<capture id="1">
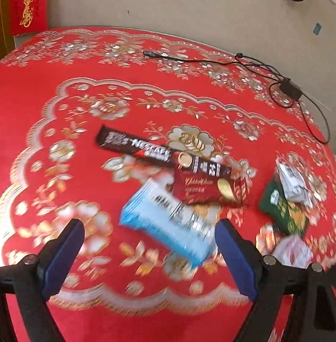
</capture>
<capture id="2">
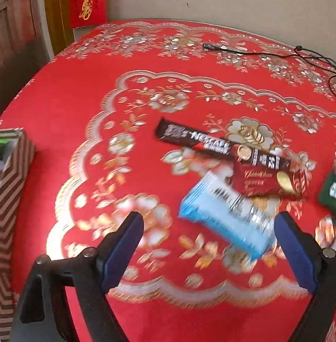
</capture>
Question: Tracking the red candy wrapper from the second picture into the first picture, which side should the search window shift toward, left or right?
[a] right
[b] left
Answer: [b] left

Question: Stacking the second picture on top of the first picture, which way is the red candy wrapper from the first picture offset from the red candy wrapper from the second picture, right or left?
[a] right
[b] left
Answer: [b] left

